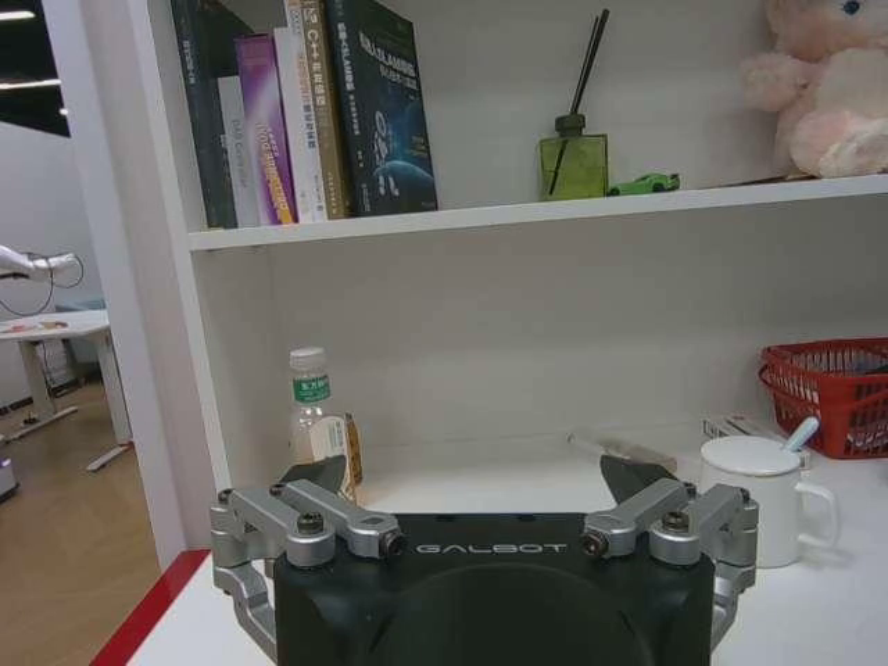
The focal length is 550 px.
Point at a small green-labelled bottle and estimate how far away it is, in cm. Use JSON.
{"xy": [572, 156], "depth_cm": 73.3}
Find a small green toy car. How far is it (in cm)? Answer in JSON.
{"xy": [652, 183], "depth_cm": 59.6}
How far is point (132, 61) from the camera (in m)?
0.690
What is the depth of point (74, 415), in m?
3.907
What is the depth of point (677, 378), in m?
0.834
